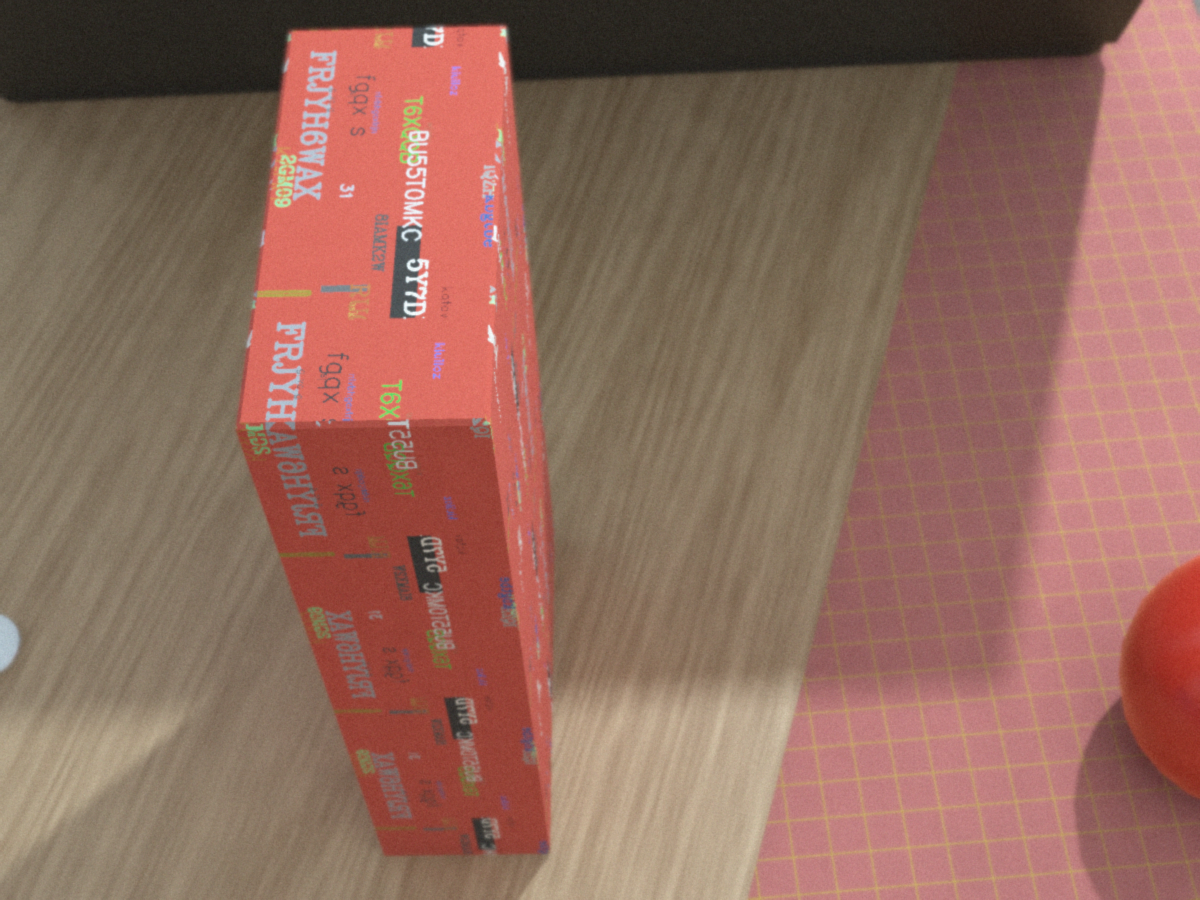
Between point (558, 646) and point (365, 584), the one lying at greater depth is point (558, 646).
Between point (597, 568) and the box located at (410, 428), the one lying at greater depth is point (597, 568).
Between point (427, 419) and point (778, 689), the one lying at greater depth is point (778, 689).
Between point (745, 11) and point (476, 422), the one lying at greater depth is point (745, 11).
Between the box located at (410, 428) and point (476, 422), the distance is 1.0 centimetres.
